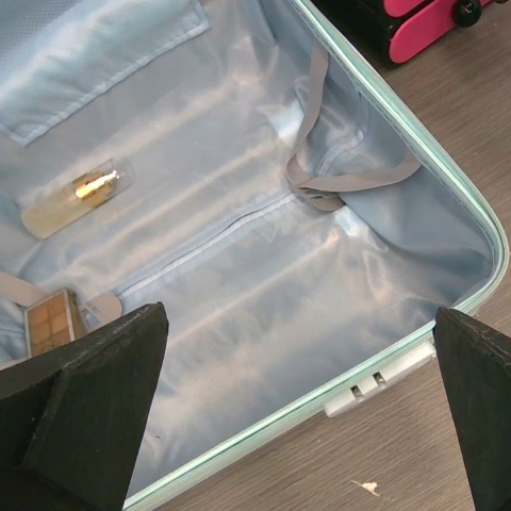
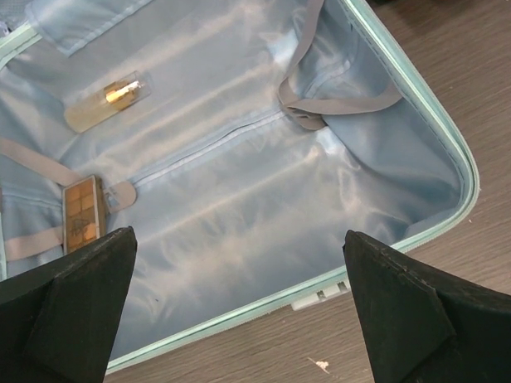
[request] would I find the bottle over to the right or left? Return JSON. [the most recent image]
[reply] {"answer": "left"}
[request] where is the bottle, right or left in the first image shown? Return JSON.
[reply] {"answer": "left"}
